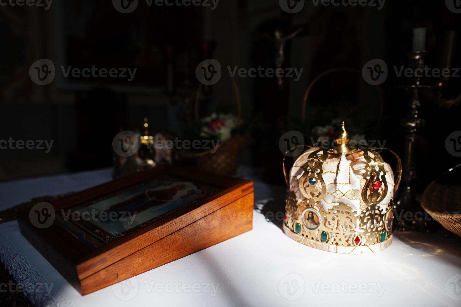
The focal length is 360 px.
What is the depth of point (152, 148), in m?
1.080
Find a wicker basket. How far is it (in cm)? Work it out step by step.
Location: (223, 148)
Endpoints: (216, 172), (232, 78)
Size in the image = sqrt((232 - 216)^2 + (172 - 78)^2) = 95 px
Physical size: about 29.1 cm
Distance = focal length * physical size / size in the image = 360 * 29.1 / 95 = 110.3 cm
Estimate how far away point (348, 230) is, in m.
0.642
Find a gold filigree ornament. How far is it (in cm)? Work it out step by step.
Location: (341, 198)
Endpoints: (286, 201), (393, 195)
Size in the image = sqrt((393 - 286)^2 + (201 - 195)^2) = 107 px
Physical size: about 19.4 cm
Distance = focal length * physical size / size in the image = 360 * 19.4 / 107 = 65.3 cm
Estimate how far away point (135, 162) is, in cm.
108.7
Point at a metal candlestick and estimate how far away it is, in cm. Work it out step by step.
Location: (411, 139)
Endpoints: (408, 229), (417, 52)
Size in the image = sqrt((417 - 408)^2 + (229 - 52)^2) = 177 px
Physical size: about 37.6 cm
Distance = focal length * physical size / size in the image = 360 * 37.6 / 177 = 76.5 cm
